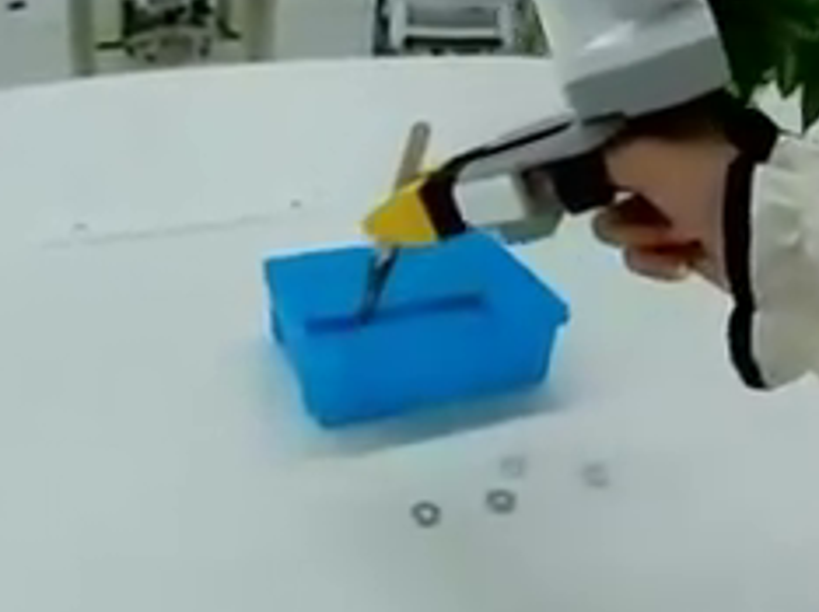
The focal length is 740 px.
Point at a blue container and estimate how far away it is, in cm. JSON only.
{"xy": [442, 306], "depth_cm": 52.9}
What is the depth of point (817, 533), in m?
0.35
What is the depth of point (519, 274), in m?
0.49
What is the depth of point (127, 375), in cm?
44.5
